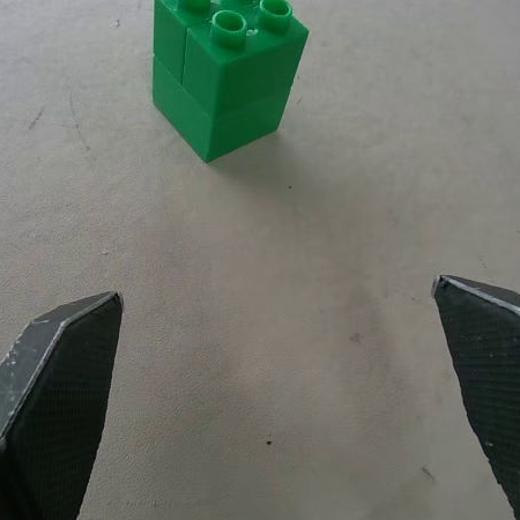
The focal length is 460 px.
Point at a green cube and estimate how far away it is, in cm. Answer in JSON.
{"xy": [228, 73], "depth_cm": 13.0}
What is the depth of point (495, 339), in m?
0.079
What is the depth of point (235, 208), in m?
0.155
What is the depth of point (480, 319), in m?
0.084
